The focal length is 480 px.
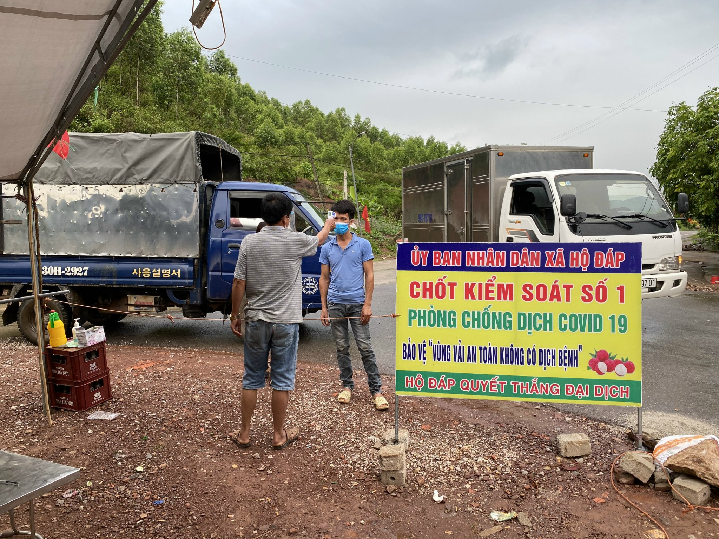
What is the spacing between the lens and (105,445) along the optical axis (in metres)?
3.72

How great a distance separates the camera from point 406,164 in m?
70.2

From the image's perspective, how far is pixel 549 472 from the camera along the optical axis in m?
3.28

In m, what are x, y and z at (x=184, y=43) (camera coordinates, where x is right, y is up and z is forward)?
(-13.39, 17.24, 36.72)

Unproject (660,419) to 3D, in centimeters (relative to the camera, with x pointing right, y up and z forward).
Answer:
(263, -131, 420)

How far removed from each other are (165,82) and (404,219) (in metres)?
29.8

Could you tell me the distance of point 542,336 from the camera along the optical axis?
11.1ft

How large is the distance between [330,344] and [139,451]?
364cm

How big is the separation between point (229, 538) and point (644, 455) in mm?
2617

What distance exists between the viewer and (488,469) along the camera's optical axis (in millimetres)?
3316

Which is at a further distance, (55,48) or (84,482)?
(84,482)

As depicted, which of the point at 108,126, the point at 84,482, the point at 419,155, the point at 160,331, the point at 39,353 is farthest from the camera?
the point at 419,155

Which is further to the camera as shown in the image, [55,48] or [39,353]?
[39,353]

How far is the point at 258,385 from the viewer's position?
3.56 metres

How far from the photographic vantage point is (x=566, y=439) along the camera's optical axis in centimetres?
348

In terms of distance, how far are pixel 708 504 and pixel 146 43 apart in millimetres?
38922

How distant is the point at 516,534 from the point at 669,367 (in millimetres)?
4068

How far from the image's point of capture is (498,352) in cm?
342

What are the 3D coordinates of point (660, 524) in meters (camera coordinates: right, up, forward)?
(1.69, -1.43, 2.70)

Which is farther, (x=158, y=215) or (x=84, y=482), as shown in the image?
(x=158, y=215)

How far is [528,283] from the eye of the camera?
3389 mm

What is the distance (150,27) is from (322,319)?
1424 inches

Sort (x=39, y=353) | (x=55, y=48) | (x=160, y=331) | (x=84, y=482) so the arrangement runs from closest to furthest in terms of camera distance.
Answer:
(x=55, y=48) → (x=84, y=482) → (x=39, y=353) → (x=160, y=331)
